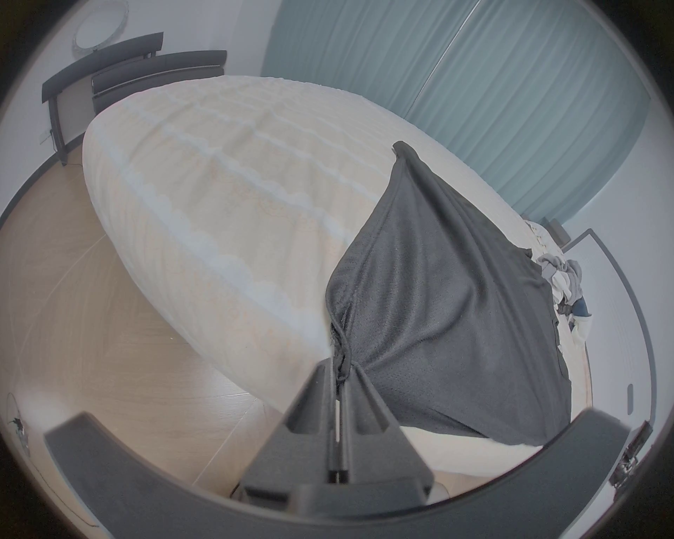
Which is more close to camera, the spot at pixel [288, 384] or the spot at pixel [356, 270]? Reply in plain English.
Answer:
For the spot at pixel [288, 384] versus the spot at pixel [356, 270], closer to the camera is the spot at pixel [288, 384].
How far off is the spot at pixel [317, 145] from whoever took this picture in centimetres? Reply in plain English.
Answer:
Along the camera's viewing axis, the spot at pixel [317, 145] is 22.0 centimeters out.
Distance from the spot at pixel [356, 270] to the spot at pixel [238, 303] in centimetres? Reply in plain English.
Answer:
The segment joining the spot at pixel [238, 303] and the spot at pixel [356, 270] has a length of 7.9 centimeters.
does the spot at pixel [296, 220] sit closer to the lens than the spot at pixel [238, 303] does
Answer:
nope
What's the depth to the spot at pixel [266, 339] in centimetres? Reply in plain English.
Answer:
Along the camera's viewing axis, the spot at pixel [266, 339] is 9.5 centimeters out.
Find the distance between the spot at pixel [435, 127] and the camera. (in centimetres) Reply in plain English.
Answer:
From the lens, the spot at pixel [435, 127] is about 111.5 centimeters away.
